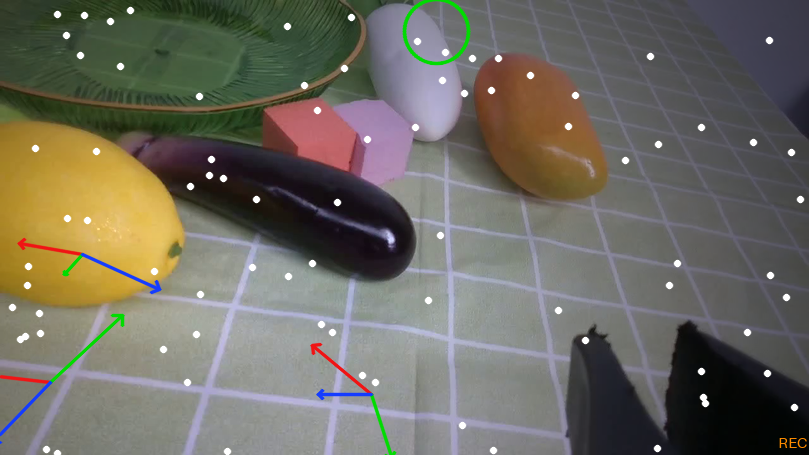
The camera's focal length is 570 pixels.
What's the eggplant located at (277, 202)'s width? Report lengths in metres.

~0.038m

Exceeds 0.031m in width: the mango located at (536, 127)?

Yes

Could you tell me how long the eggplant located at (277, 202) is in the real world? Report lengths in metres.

~0.129m

